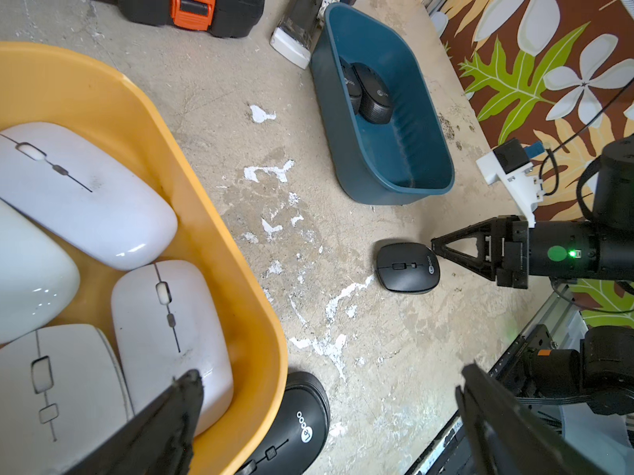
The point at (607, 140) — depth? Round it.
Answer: Approx. 47 cm.
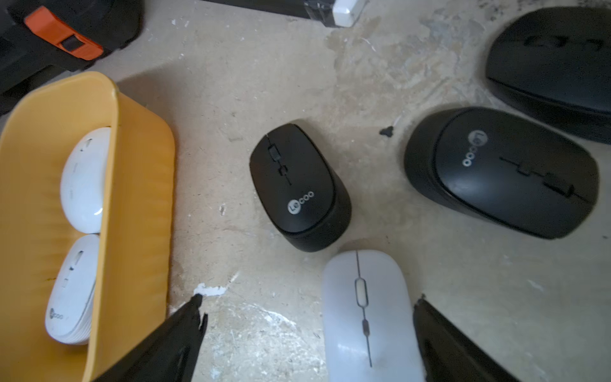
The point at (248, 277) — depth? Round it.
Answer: Approx. 18 cm.
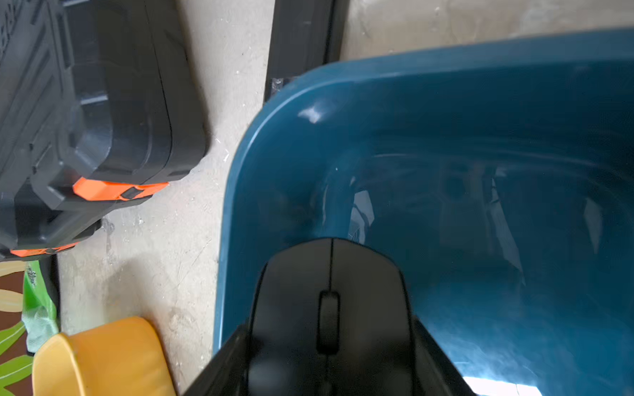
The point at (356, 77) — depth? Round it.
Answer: Approx. 7 cm.
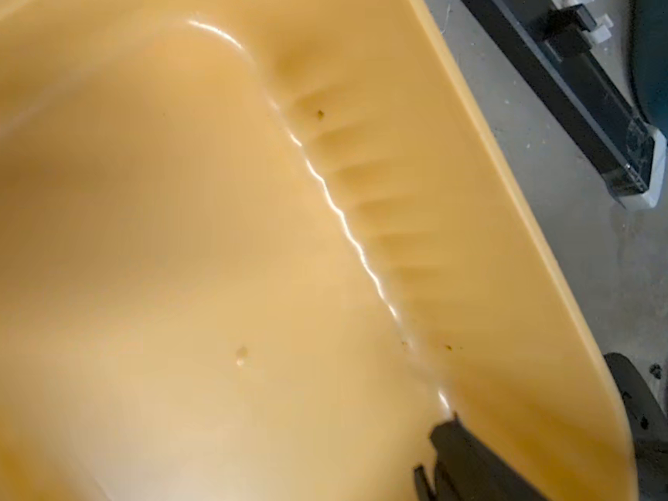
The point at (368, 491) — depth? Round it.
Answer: Approx. 23 cm.
